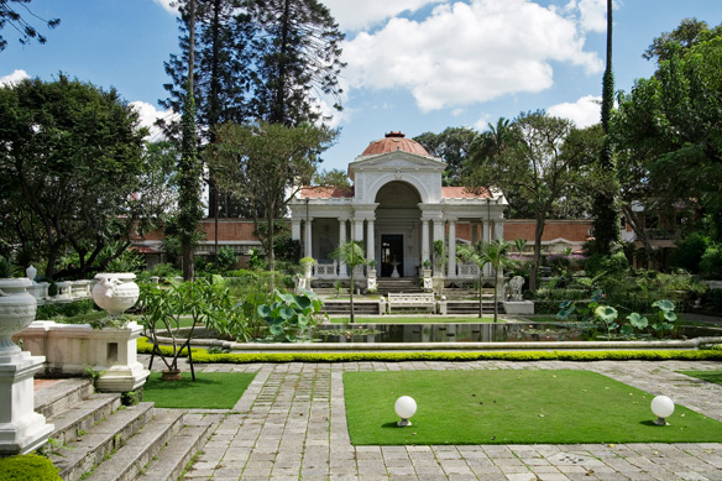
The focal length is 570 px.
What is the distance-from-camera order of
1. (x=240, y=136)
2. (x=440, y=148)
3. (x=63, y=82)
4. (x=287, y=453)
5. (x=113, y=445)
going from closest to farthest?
1. (x=113, y=445)
2. (x=287, y=453)
3. (x=63, y=82)
4. (x=240, y=136)
5. (x=440, y=148)

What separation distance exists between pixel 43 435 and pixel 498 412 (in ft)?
18.7

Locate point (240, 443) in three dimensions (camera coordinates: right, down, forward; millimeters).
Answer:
(-1390, 2339, 6585)

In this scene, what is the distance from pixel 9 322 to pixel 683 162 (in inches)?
751

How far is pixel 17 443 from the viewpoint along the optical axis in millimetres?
3799

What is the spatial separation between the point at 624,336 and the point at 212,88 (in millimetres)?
32208

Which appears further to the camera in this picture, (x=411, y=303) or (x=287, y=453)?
(x=411, y=303)

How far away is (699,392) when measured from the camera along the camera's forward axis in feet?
30.3

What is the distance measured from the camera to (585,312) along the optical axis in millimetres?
17820

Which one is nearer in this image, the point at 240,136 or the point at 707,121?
the point at 707,121

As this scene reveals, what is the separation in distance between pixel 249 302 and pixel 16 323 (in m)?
11.0

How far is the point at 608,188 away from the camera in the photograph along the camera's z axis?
26295 millimetres

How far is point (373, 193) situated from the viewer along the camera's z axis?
30.3 m

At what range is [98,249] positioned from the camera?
24730 millimetres

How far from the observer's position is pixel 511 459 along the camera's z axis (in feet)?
19.7

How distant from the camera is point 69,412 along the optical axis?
5.36 meters

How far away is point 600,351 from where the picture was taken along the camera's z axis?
41.6 feet

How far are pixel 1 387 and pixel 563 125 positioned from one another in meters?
25.5

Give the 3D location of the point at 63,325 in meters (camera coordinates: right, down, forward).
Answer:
(-3.38, 0.97, 6.50)

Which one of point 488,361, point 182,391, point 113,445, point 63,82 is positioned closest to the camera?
point 113,445

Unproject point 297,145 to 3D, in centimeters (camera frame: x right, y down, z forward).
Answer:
(-298, -445, 2663)

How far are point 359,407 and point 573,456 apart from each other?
3.09 m
